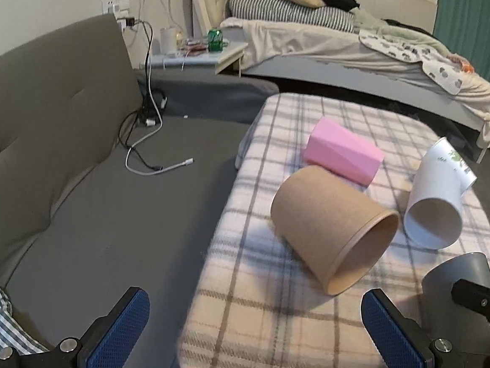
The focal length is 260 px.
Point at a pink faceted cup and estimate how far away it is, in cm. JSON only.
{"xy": [342, 156], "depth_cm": 30.3}
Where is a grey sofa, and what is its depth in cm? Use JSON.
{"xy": [54, 164], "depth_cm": 52.7}
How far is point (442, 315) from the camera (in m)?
0.156
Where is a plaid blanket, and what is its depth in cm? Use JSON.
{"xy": [289, 333], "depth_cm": 19.4}
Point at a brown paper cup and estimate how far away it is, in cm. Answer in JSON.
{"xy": [334, 225], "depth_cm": 17.9}
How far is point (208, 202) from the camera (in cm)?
58.6
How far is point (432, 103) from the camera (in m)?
1.221
